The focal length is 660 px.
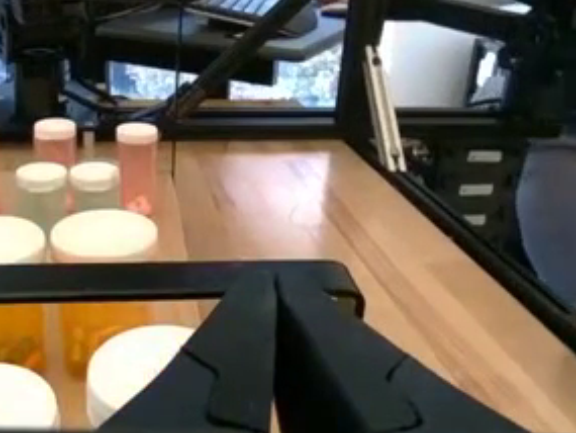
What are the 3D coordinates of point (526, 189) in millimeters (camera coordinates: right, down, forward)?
(320, -38, 928)

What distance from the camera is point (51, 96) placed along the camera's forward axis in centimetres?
68.3

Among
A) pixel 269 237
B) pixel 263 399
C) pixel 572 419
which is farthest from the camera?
pixel 269 237

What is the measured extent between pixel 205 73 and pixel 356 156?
8.19 inches

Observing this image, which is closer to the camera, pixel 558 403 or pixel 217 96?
pixel 558 403

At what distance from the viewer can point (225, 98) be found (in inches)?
35.83

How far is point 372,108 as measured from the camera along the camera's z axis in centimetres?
72.5

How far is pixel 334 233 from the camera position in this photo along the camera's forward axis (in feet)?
1.780

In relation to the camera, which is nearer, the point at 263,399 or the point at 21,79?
the point at 263,399

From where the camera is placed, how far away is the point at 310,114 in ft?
2.631

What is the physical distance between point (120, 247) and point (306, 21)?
75.0 centimetres

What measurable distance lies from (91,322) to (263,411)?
0.232m

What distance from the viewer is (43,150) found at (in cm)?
41.0

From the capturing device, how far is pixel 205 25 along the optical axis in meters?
1.081

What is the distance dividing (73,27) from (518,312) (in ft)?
1.591

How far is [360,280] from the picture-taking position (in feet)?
1.563

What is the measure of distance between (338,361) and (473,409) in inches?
0.60

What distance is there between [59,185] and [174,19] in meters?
0.836

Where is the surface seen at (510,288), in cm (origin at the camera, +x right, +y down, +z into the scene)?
(16.2, 5.2, 50.6)

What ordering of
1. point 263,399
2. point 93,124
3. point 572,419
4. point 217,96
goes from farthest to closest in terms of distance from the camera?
point 217,96 → point 93,124 → point 572,419 → point 263,399

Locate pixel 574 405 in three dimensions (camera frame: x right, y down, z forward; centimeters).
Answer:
(15.5, 10.3, 38.1)

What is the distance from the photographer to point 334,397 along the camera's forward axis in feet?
0.232

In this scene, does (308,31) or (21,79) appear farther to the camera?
(308,31)
